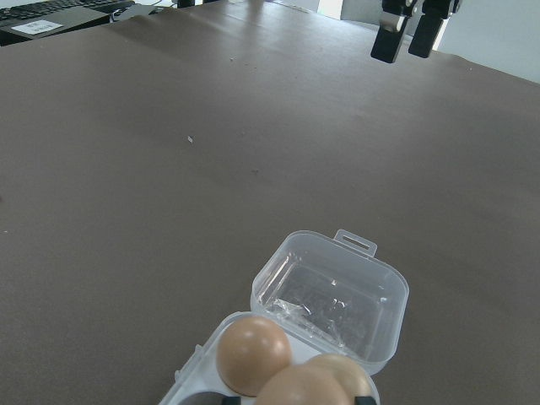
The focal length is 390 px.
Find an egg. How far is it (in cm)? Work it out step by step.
Location: (254, 346)
Edges: (222, 378), (280, 326)
Apparent span = √((280 - 222)² + (378 - 326)²) = 78 px
True span ≈ 4.1 cm
Distance from the camera = focal length × true span / apparent span = 390 × 4.1 / 78 = 20.5 cm
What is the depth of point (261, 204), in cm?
38.9
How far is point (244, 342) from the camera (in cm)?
20.3
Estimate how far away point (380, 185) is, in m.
0.46
